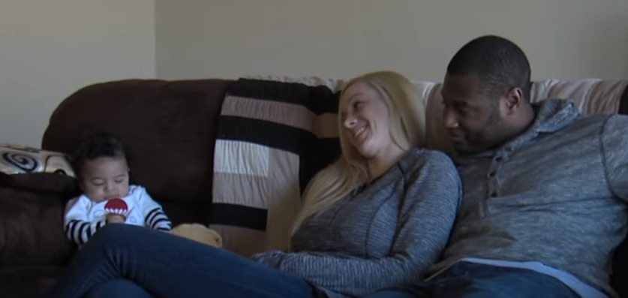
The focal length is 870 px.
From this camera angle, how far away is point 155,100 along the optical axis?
253 centimetres

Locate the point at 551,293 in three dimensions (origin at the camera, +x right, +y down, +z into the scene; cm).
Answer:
(44, 27, 163)

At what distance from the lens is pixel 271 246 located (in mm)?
2309

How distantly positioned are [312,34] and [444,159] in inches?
64.5

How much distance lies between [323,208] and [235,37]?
5.82 ft

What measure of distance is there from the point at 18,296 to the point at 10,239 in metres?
0.32

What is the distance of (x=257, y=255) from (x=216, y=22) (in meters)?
1.98

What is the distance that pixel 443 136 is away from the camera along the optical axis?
213cm

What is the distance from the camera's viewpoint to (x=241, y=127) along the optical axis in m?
2.38

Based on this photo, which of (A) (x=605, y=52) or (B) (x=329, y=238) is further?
(A) (x=605, y=52)

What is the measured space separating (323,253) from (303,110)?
20.3 inches

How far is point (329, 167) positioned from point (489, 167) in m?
0.45

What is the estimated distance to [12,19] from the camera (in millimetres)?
3369

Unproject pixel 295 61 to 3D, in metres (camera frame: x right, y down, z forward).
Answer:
(-0.07, -0.35, 3.53)

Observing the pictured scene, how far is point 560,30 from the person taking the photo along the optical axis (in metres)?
2.94

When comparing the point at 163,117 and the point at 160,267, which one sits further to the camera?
the point at 163,117

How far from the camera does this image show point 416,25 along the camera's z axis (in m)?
3.21

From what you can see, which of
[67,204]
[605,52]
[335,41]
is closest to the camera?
[67,204]

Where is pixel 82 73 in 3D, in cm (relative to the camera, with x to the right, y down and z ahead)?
(-97, -32, 366)

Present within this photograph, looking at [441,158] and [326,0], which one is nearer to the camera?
[441,158]

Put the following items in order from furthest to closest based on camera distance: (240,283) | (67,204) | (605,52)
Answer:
1. (605,52)
2. (67,204)
3. (240,283)

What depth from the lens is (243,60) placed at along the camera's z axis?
12.1ft

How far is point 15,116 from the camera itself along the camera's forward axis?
3.46 meters
